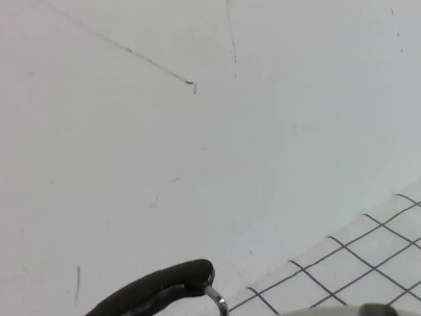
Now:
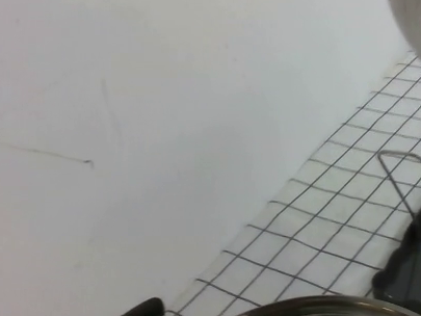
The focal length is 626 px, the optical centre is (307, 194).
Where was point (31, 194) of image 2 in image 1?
[117, 103]
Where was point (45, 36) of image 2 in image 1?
out of view
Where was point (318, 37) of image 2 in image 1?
out of view
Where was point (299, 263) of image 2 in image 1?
[416, 275]
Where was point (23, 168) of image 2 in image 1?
[114, 68]
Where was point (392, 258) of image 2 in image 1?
out of view
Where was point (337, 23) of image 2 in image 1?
out of view
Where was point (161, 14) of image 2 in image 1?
out of view
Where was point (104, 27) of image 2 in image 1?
out of view
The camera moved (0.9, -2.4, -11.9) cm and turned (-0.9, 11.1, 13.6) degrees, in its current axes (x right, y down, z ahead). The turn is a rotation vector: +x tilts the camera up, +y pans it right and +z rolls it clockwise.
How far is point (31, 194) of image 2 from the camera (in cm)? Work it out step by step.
In image 1: (117, 103)
Lens distortion: small
Without the rotation = (117, 103) rotated by (0.9, -11.1, -13.6) degrees = (-45, 151)
Shift in x = -45 - 31 = -76 px
Pixels from centre = -45 - 307 = -352 px
Depth = (focal length · move right - pixels from centre · move ahead) / shift = (626 · 0.9 - (-352) · (-11.9)) / (-76) = (563.4 - 4188.8) / (-76) = -3625.4 / (-76) = 47.7 cm
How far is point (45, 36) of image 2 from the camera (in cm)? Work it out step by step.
In image 1: out of view, so can't triangulate
Depth ≈ 44.9 cm
